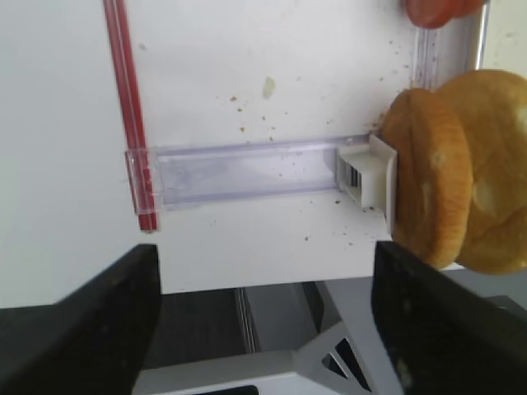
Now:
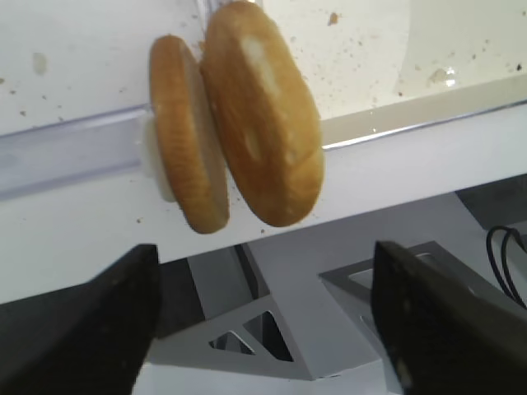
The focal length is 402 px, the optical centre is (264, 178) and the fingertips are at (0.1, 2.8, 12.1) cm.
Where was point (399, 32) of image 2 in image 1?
out of view
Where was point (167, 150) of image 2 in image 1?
[448, 196]
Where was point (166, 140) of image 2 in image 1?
[449, 188]
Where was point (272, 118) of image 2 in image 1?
out of view
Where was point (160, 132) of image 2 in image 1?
[443, 178]
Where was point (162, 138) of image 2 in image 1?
[446, 185]
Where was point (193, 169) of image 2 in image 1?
[462, 217]
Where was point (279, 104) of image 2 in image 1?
out of view
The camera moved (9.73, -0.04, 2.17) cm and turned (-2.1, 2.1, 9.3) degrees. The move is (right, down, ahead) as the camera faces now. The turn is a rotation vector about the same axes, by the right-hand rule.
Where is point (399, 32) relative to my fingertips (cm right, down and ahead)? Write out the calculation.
In image 1: out of view, so can't triangulate
Estimated depth ≈ 22.6 cm
Right of the camera = (x - centre x) · depth / focal length = (399 - 264) · 22.6 / 402 = 7.6 cm
Down from the camera = (y - centre y) · depth / focal length = (32 - 178) · 22.6 / 402 = -8.2 cm
Offset = (right, down, depth) - fingertips = (7.6, -8.2, 22.6) - (0.1, 2.8, 12.1) = (7.5, -11.0, 10.5) cm
Would the fingertips close on that exact spot? no
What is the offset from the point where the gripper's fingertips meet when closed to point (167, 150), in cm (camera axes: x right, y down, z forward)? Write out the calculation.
In image 1: (448, 196)
Lens distortion: small
Corrected for the turn = (448, 196) rotated by (2.1, -2.1, -9.3) degrees = (430, 153)
Shift in x = 430 - 167 = 263 px
Pixels from centre = 430 - 264 = 166 px
Depth = (focal length · move right - pixels from centre · move ahead) / shift = (402 · 9.73 - 166 · 2.17) / 263 = (3911.46 - 360.22) / 263 = 3551.24 / 263 = 13.5 cm
Right of the camera = (x - centre x) · depth / focal length = (167 - 264) · 13.5 / 402 = -3.3 cm
Down from the camera = (y - centre y) · depth / focal length = (150 - 178) · 13.5 / 402 = -0.9 cm
Offset = (right, down, depth) - fingertips = (-3.3, -0.9, 13.5) - (0.1, 2.8, 12.1) = (-3.4, -3.7, 1.4) cm
Would the fingertips close on that exact spot? no
